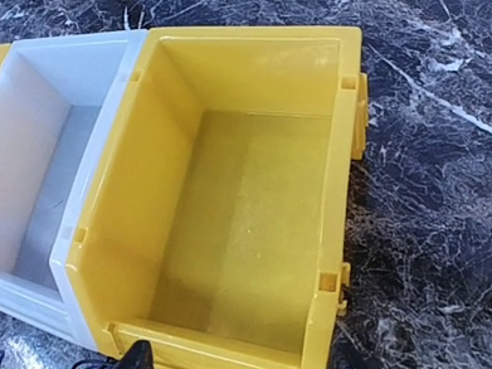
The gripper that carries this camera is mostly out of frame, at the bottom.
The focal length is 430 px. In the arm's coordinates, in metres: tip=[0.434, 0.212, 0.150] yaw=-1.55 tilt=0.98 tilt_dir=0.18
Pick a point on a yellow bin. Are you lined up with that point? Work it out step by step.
Yellow bin: pixel (206, 252)
Where the gripper would land if it went straight down: (292, 361)
Error right in the picture: about -0.054 m
Error up in the picture: about 0.065 m
Picture right, in the arm's axes = (cos(yaw), sin(yaw)) = (cos(-1.55), sin(-1.55)) = (0.021, -1.000)
Picture up, in the arm's axes = (-sin(yaw), cos(yaw)) = (1.000, 0.021)
Move = error right * picture right + error up * picture up = -0.054 * (0.021, -1.000) + 0.065 * (1.000, 0.021) = (0.064, 0.055) m
Goal = tip + move = (0.434, 0.212) + (0.064, 0.055) = (0.498, 0.267) m
Distance to move = sqrt(0.064^2 + 0.055^2) = 0.084 m
Lined up (within 0.02 m)? 0.084 >= 0.02, so no
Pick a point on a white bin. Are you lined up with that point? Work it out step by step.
White bin: pixel (16, 189)
Where the gripper would land if it went straight down: (292, 361)
Error right in the picture: about -0.195 m
Error up in the picture: about 0.109 m
Picture right, in the arm's axes = (cos(yaw), sin(yaw)) = (cos(-1.55), sin(-1.55)) = (0.021, -1.000)
Picture up, in the arm's axes = (-sin(yaw), cos(yaw)) = (1.000, 0.021)
Move = error right * picture right + error up * picture up = -0.195 * (0.021, -1.000) + 0.109 * (1.000, 0.021) = (0.105, 0.197) m
Goal = tip + move = (0.434, 0.212) + (0.105, 0.197) = (0.539, 0.409) m
Distance to move = sqrt(0.105^2 + 0.197^2) = 0.223 m
Lined up (within 0.02 m)? 0.223 >= 0.02, so no
